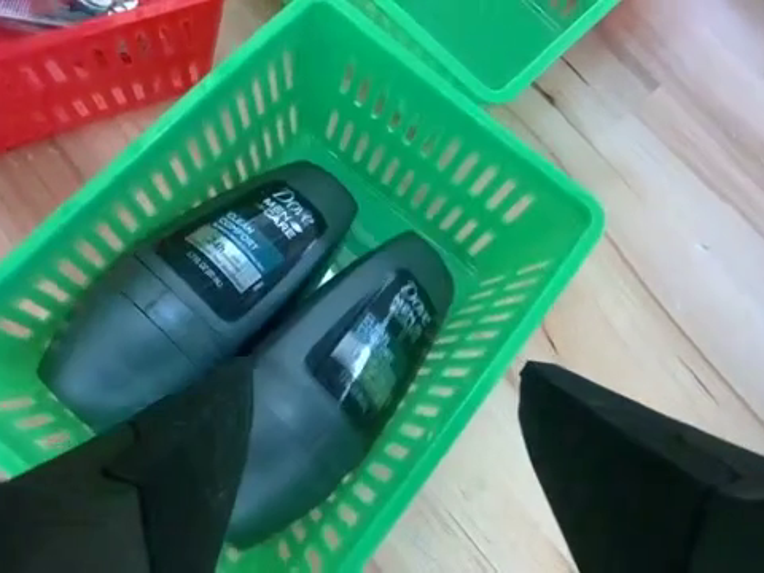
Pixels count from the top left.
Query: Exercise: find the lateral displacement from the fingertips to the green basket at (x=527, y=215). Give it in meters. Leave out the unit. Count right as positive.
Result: 0.048
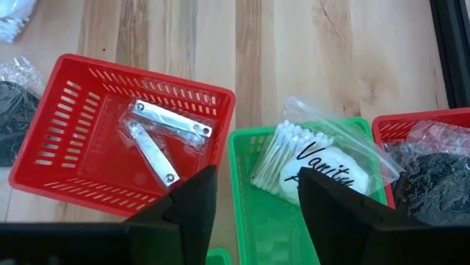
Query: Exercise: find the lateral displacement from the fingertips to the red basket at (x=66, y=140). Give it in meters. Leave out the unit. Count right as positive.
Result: -0.164
